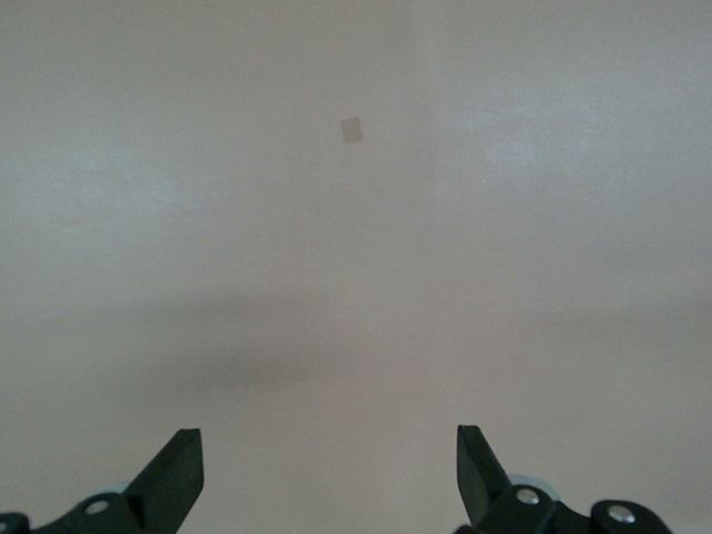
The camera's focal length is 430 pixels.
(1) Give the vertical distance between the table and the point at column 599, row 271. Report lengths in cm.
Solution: 0.0 centimetres.
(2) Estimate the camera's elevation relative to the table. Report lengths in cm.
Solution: 56.1 centimetres.
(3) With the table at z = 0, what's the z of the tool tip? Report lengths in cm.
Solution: 40.7 centimetres.
